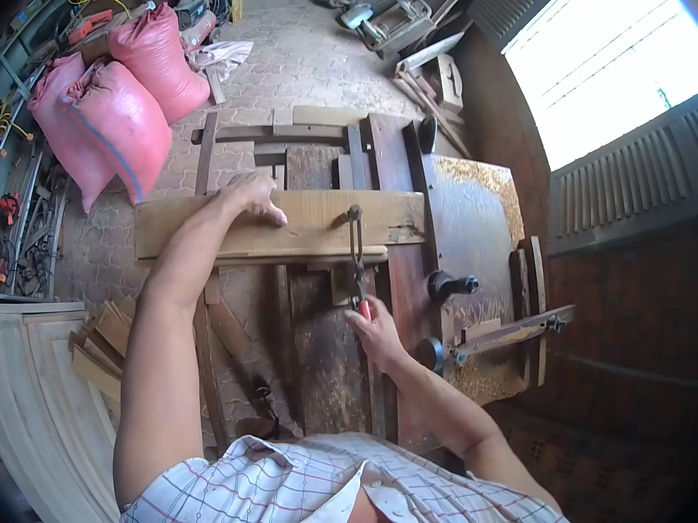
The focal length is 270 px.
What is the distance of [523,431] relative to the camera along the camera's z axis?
934 mm

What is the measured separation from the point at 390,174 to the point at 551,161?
1.102m

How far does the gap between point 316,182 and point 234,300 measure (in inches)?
33.98

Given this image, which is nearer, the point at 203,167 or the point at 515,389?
the point at 203,167

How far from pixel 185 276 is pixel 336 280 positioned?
351mm

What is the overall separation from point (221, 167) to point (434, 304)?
1.311 m

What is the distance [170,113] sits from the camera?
3.616 feet

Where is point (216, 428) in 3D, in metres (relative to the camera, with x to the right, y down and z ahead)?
(-0.309, 0.393, 0.485)

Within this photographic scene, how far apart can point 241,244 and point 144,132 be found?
985mm

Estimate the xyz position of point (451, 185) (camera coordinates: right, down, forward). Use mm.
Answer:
(298, -219, 722)

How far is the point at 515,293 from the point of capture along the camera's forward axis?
723mm

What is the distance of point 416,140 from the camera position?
66.0 cm

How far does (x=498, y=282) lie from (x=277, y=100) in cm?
159.3

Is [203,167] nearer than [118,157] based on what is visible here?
Yes

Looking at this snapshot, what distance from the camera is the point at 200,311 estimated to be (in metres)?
0.525

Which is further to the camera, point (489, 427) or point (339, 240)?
point (339, 240)

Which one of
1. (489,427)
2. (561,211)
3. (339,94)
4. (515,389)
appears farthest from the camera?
(339,94)

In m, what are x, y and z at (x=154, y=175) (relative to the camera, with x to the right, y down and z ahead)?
(-1.023, -0.448, 1.087)

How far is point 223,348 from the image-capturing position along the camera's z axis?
119.4 centimetres

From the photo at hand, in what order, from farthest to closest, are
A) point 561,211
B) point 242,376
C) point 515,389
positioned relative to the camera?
point 242,376, point 561,211, point 515,389

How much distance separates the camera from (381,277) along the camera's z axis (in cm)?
62.8

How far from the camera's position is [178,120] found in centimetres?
128.9

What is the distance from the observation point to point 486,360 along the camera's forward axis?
67.6 centimetres
